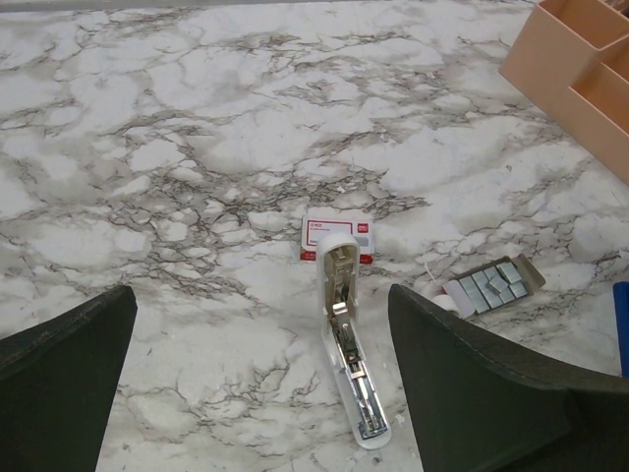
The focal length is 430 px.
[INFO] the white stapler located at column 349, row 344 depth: 0.337 metres
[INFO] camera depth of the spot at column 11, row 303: 0.362 metres
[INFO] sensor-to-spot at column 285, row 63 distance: 0.524 metres
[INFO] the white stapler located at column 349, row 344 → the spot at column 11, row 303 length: 0.304 metres
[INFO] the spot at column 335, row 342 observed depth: 0.361 metres
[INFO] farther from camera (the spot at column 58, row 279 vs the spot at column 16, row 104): The spot at column 16, row 104
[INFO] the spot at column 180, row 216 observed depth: 0.415 metres
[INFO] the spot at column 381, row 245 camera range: 0.419 metres
